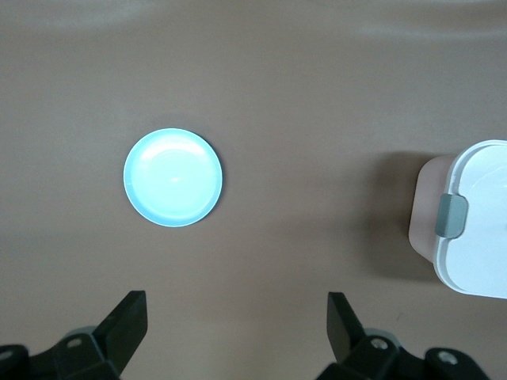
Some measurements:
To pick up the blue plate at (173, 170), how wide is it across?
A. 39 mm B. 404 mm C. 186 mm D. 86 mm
C
